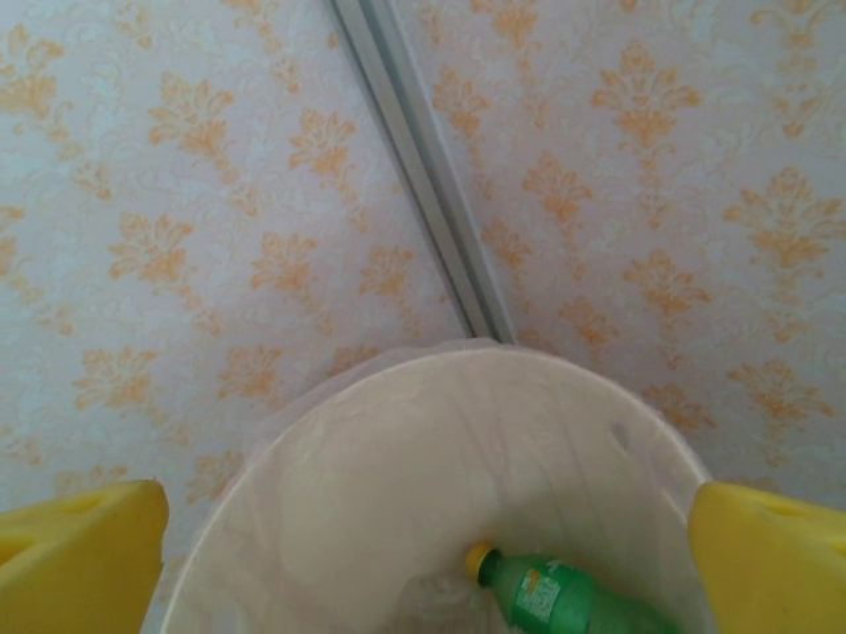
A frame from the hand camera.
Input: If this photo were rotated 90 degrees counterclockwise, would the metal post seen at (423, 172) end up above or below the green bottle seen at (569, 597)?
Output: Below
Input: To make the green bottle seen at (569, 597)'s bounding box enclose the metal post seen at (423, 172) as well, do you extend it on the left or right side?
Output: Left
